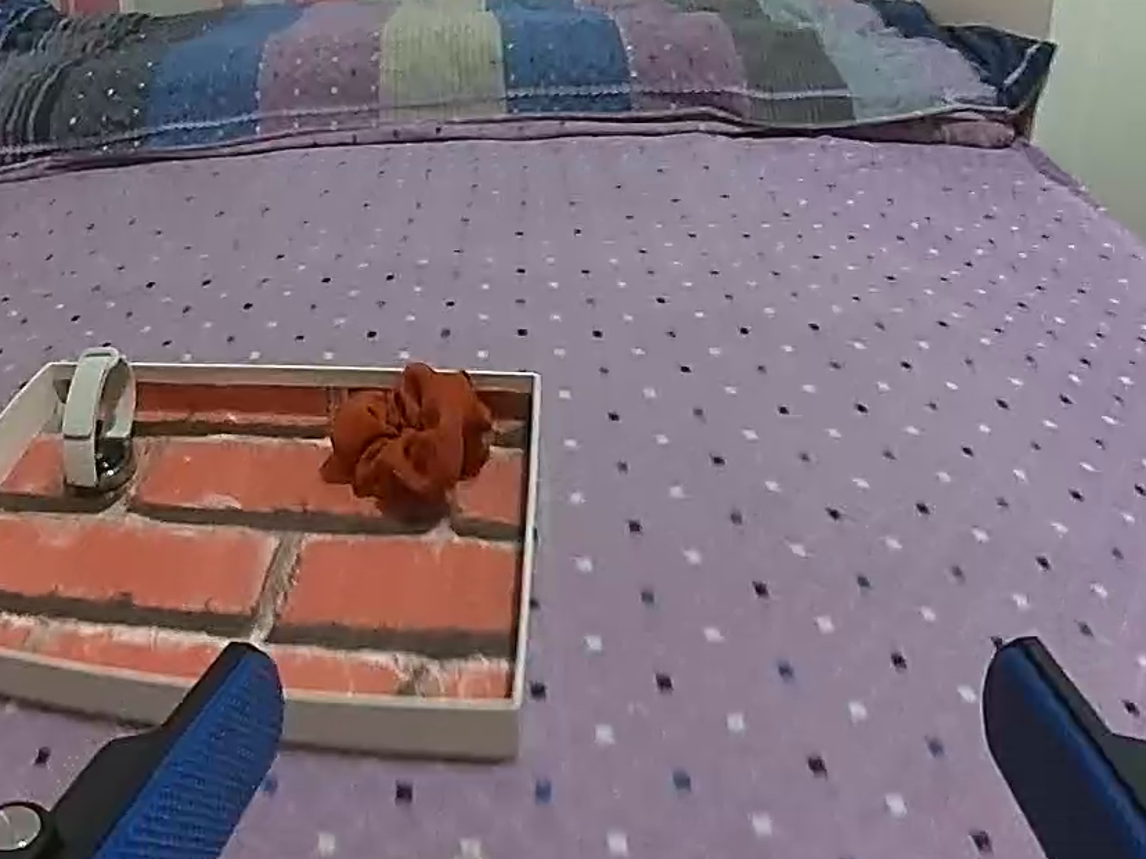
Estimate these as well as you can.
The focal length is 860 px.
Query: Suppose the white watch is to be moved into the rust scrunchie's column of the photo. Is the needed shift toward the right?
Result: yes
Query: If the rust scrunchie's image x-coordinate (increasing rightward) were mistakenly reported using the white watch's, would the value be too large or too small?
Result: too small
